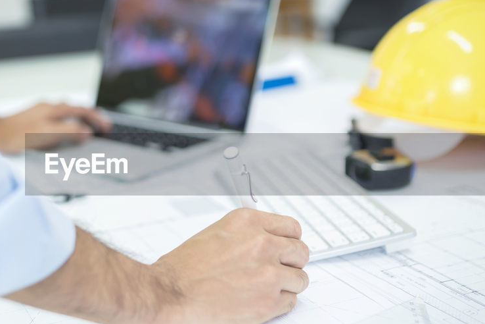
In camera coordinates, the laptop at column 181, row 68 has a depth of 117 cm.
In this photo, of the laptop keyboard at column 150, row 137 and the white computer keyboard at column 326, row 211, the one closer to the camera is the white computer keyboard.
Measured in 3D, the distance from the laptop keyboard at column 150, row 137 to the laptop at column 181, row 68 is 13 cm.
